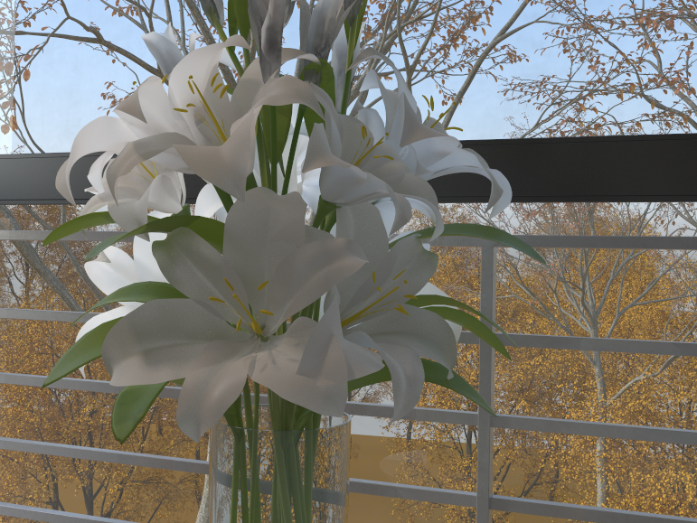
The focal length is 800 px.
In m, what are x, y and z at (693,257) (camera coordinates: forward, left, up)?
(2.76, -1.18, 0.01)

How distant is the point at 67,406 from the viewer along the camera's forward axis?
3644 centimetres

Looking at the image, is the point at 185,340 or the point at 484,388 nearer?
the point at 185,340

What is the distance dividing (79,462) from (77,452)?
31.1 meters

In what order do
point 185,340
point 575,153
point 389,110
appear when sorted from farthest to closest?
point 575,153
point 389,110
point 185,340

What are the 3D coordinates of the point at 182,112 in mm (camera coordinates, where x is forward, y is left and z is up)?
(705, 147, 132)

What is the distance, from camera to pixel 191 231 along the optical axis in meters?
0.66

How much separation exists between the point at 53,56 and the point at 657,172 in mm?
3369

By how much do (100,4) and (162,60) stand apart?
3.23 meters

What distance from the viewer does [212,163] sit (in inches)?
23.6

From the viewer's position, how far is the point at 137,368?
0.62 metres

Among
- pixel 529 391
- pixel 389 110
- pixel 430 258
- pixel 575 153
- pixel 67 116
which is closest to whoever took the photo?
pixel 430 258

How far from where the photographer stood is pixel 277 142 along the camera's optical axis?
748mm

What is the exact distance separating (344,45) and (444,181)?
40 centimetres

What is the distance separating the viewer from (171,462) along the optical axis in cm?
550

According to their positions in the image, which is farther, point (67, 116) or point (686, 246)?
point (686, 246)

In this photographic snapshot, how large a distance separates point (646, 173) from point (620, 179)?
35mm

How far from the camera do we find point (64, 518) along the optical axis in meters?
5.48

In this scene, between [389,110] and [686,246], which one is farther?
[686,246]

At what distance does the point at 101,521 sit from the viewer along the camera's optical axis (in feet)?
17.7

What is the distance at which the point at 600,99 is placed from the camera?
294 centimetres

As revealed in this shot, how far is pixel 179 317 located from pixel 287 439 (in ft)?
0.56

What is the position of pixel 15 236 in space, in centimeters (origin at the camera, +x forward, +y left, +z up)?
(588, 246, 19)
